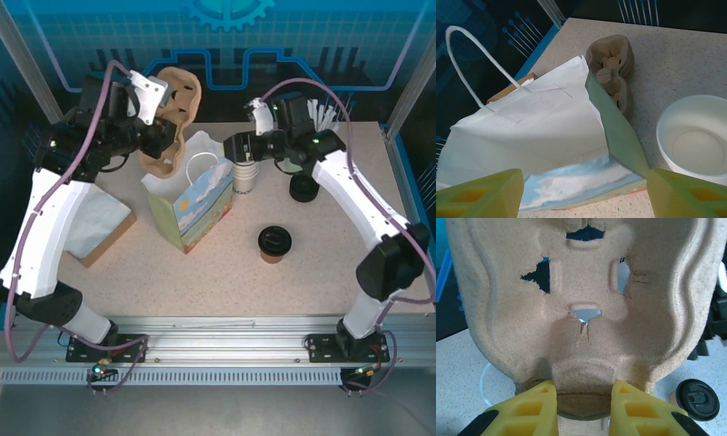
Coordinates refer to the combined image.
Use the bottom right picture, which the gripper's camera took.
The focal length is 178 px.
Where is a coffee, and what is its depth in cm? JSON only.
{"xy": [698, 399], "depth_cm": 38.3}
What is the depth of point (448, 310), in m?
0.512
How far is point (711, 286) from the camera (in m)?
0.072
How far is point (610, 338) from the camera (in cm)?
9.7
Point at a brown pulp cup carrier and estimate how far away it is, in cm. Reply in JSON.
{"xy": [581, 299], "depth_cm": 11.4}
